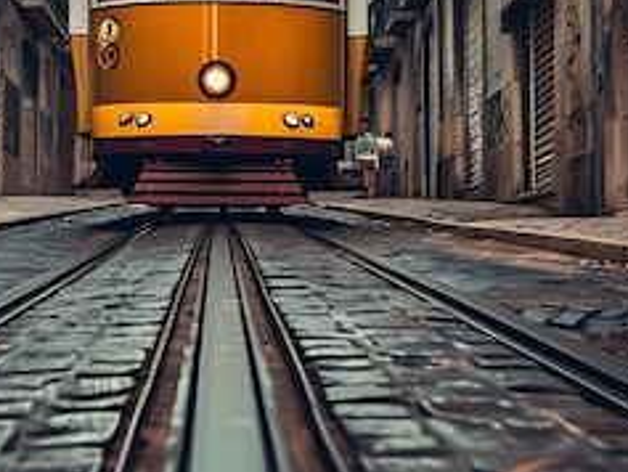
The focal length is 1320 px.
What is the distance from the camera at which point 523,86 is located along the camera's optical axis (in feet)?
56.1

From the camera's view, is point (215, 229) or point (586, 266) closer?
point (586, 266)

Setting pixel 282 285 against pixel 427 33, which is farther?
pixel 427 33

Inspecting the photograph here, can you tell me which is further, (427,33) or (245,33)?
(427,33)

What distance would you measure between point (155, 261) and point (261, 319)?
9.10 feet

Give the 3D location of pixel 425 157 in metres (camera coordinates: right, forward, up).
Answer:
(2.11, 25.28, 1.49)

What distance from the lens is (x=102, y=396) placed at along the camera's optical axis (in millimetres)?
3104

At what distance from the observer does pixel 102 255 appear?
7689 mm

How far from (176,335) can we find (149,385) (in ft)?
3.36

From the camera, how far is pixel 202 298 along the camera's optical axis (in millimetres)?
5122

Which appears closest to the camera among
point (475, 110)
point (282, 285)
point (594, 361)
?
point (594, 361)

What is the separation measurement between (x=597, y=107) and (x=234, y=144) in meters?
4.16

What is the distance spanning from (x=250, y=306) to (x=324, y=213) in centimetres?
1141

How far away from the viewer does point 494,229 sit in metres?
10.2

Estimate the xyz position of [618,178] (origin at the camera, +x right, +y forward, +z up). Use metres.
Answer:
(2.84, 12.53, 0.54)

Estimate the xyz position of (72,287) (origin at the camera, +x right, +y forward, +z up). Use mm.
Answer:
(-1074, 5871, -230)

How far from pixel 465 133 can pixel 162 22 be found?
10691 millimetres

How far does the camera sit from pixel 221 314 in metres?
4.57

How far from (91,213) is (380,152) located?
14.6m

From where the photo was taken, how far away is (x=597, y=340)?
13.8 feet

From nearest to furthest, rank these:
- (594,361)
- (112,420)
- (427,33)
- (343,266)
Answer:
(112,420)
(594,361)
(343,266)
(427,33)

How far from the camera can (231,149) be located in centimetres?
1084

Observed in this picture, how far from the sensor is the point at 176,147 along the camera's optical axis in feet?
35.6
